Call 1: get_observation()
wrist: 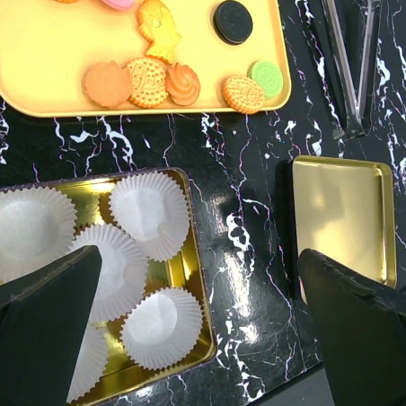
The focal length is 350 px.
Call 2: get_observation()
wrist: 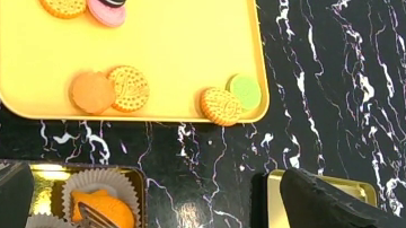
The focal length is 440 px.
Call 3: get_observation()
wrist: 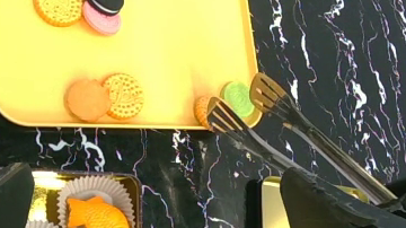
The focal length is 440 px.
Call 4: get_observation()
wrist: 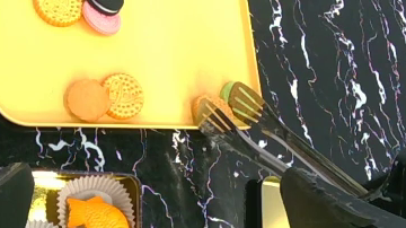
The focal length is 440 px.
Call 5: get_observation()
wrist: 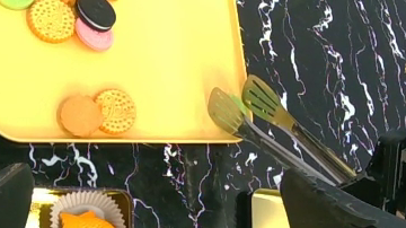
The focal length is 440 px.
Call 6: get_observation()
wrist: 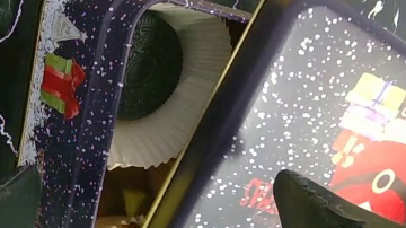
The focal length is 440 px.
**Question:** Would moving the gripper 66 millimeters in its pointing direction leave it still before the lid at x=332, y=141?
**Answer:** No

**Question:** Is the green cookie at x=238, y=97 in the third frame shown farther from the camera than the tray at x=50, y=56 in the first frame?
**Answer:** Yes

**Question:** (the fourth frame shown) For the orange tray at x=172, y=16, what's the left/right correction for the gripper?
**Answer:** Right: 11 millimeters

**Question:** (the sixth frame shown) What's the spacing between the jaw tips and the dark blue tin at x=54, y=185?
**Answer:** 37 millimeters

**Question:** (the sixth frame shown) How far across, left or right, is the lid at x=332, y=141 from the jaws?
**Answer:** Right: 70 millimeters

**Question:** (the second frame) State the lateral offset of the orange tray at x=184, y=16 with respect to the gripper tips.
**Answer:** Right: 24 millimeters

